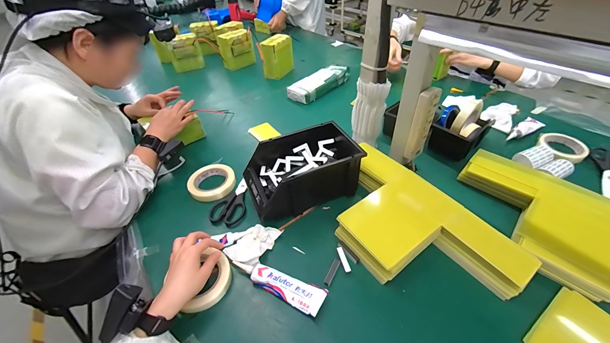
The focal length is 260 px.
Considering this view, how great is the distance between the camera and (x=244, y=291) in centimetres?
47.5

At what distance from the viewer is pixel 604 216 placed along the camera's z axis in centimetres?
49.8

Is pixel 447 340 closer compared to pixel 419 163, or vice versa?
pixel 447 340

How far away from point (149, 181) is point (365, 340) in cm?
56.1

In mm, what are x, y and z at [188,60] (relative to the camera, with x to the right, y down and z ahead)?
(-570, -541, 1279)

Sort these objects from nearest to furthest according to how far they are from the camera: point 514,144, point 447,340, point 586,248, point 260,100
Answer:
point 447,340
point 586,248
point 514,144
point 260,100

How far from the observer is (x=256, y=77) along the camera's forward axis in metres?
1.194

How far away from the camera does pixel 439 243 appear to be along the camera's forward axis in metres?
0.511

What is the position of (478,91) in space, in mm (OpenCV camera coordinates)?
(640, -296, 965)

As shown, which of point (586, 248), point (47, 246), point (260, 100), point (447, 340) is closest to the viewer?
point (447, 340)

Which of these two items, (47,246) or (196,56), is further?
(196,56)

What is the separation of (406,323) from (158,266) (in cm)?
46.6

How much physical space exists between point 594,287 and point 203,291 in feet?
2.146

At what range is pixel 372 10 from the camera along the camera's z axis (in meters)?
0.520

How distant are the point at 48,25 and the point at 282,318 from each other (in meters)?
0.716

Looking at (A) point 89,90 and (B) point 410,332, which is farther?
(A) point 89,90

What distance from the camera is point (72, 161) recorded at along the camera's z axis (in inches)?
19.65

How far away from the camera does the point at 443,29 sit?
364mm

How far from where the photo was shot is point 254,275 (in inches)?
18.41

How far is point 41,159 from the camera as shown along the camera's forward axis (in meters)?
0.480

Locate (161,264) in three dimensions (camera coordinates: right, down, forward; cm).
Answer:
(-28.5, 18.4, 52.0)

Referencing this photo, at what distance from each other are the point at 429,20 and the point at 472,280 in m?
0.445

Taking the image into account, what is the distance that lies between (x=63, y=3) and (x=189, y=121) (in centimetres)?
34.7
